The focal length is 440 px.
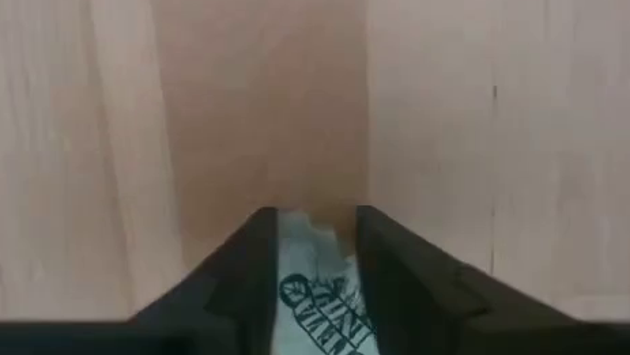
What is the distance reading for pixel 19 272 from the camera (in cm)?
10.1

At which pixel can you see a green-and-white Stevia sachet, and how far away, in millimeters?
(312,303), 103 millimeters

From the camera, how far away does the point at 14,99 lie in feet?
0.29

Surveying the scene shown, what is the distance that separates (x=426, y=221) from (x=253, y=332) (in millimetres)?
53

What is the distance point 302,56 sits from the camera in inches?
3.61

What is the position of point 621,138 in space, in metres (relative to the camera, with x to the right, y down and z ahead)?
(0.068, -0.009, 0.105)

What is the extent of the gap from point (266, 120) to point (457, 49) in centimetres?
4.3

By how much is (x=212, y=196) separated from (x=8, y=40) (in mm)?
54

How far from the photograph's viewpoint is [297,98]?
94mm

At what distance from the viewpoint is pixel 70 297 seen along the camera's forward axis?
10.4 centimetres

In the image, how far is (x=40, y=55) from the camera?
8.5 centimetres

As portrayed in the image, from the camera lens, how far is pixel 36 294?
4.05 inches

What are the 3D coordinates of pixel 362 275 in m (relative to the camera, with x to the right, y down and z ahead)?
(0.010, 0.021, 0.096)

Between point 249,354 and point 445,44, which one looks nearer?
point 249,354

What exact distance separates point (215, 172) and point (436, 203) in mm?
51

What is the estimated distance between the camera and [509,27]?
0.10m

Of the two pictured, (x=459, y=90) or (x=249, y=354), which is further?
(x=459, y=90)

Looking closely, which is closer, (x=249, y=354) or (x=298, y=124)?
(x=249, y=354)
